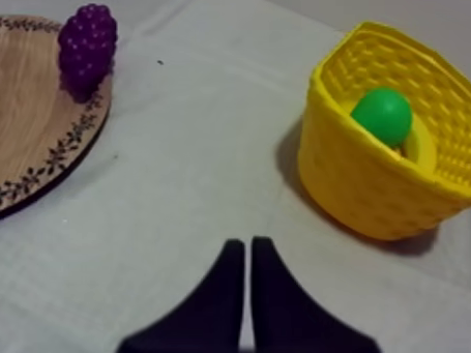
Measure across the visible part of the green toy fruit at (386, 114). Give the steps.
Actual span ≈ 6.1 cm
Edges: (364, 96), (408, 132)
Span in the image = √((408 - 364)² + (132 - 96)²) = 57 px
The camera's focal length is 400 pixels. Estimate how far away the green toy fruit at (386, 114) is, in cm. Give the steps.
Distance from the camera = focal length · actual span / span in the image = 400 · 6.1 / 57 = 42.8 cm
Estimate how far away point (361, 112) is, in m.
0.410
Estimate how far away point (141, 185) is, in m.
0.319
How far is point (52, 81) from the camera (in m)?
0.362
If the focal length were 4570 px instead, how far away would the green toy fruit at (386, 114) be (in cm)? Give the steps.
Distance from the camera = focal length · actual span / span in the image = 4570 · 6.1 / 57 = 489.1 cm
